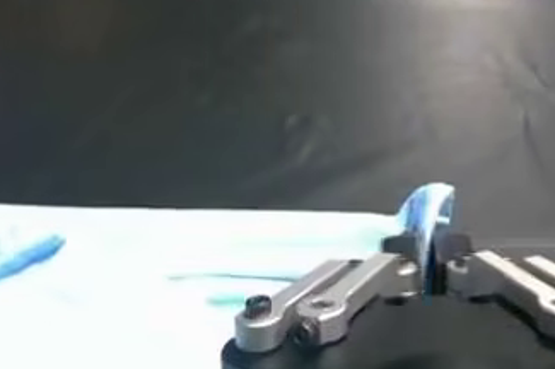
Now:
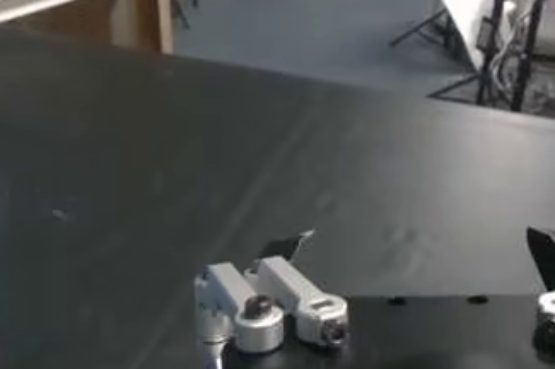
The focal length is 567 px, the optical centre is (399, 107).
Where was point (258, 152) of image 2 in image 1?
[128, 60]
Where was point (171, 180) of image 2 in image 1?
[12, 102]
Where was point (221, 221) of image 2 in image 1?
[69, 137]
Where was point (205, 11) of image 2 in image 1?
out of view
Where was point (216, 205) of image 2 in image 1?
[66, 121]
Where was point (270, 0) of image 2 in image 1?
out of view
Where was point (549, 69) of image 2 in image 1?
out of view
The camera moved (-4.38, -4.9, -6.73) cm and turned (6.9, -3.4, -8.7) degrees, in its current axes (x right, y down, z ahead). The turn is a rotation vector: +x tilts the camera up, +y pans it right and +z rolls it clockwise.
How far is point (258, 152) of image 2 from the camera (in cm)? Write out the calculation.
Match in image 1: (128, 60)
Lens distortion: small
Without the rotation = (128, 60) rotated by (-6.9, 3.4, 8.7) degrees = (175, 92)
Shift in x = 175 − 258 = -83 px
Pixels from centre = 175 − 399 = -224 px
Depth = (focal length × move right − pixels from centre × move ahead) ÷ shift = (567 × (-4.38) − (-224) × (-6.73)) ÷ (-83) = (-2483.46 − 1507.52) ÷ (-83) = -3990.98 ÷ (-83) = 48.1 cm
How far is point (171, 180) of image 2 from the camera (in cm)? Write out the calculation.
Match in image 1: (12, 102)
Lens distortion: small
Without the rotation = (12, 102) rotated by (-6.9, 3.4, 8.7) degrees = (59, 115)
Shift in x = 59 − 171 = -112 px
Pixels from centre = 59 − 399 = -340 px
Depth = (focal length × move right − pixels from centre × move ahead) ÷ shift = (567 × (-4.38) − (-340) × (-6.73)) ÷ (-112) = (-2483.46 − 2288.2) ÷ (-112) = -4771.66 ÷ (-112) = 42.6 cm
